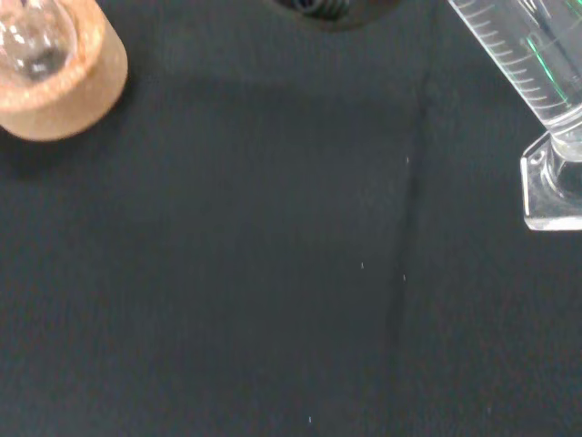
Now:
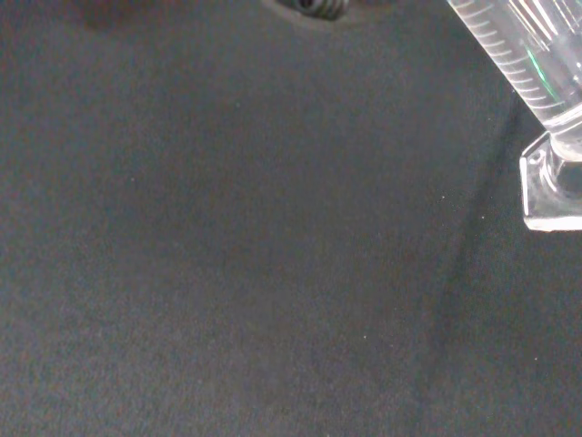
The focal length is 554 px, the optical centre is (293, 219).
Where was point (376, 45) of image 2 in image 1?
[277, 149]
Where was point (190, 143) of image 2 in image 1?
[117, 266]
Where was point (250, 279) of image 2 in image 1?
[186, 388]
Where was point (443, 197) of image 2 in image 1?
[362, 271]
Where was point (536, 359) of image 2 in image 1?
[488, 419]
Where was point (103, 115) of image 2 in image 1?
[35, 256]
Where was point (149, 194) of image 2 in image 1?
[81, 322]
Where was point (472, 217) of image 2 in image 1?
[394, 285]
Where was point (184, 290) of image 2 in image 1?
[121, 413]
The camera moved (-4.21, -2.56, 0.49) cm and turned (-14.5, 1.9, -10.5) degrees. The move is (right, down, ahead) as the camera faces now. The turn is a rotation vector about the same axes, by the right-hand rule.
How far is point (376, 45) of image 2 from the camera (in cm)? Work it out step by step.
Match in image 1: (277, 149)
Lens distortion: small
With the camera's turn undone = (277, 149) rotated by (14.5, -1.9, 10.5) degrees = (284, -5)
Parallax in x = 284 − 376 = -92 px
Pixels from centre = 284 − 293 = -9 px
Depth = (focal length × move right − pixels from centre × move ahead) / parallax = (554 × (-4.21) − (-9) × 0.49) / (-92) = (-2332.34 − (-4.41)) / (-92) = -2327.93 / (-92) = 25.3 cm
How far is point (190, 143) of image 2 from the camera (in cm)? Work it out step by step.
Match in image 1: (117, 266)
Lens distortion: small
With the camera's turn undone = (117, 266) rotated by (14.5, -1.9, 10.5) degrees = (100, 89)
Parallax in x = 100 − 190 = -90 px
Pixels from centre = 100 − 293 = -193 px
Depth = (focal length × move right − pixels from centre × move ahead) / parallax = (554 × (-4.21) − (-193) × 0.49) / (-90) = (-2332.34 − (-94.57)) / (-90) = -2237.77 / (-90) = 24.9 cm
